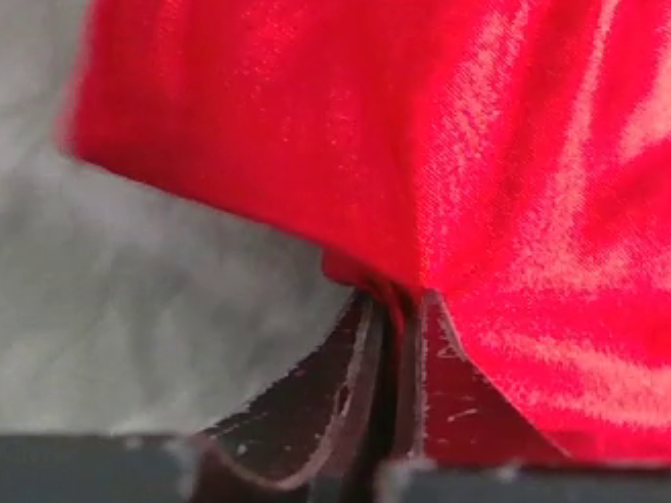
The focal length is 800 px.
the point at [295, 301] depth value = 5.9 inches
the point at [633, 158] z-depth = 6.6 inches
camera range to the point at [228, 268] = 5.5 inches
